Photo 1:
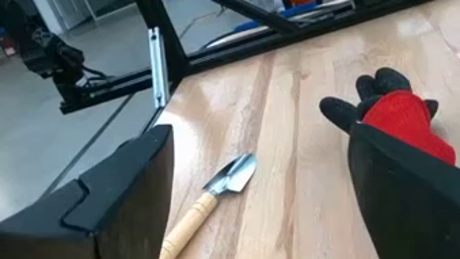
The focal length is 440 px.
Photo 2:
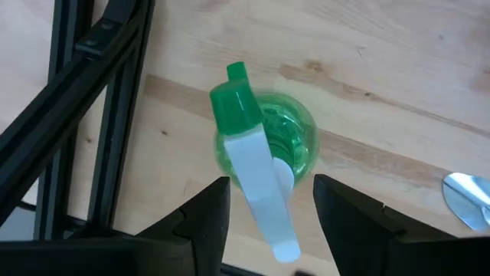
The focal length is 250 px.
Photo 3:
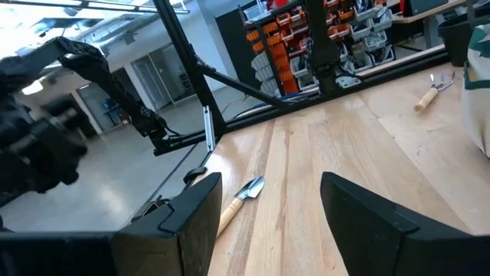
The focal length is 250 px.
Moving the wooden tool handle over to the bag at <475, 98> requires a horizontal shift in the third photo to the right.
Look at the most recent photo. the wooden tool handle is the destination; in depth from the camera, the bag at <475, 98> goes farther
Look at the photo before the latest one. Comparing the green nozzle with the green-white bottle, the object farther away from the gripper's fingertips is the green nozzle.
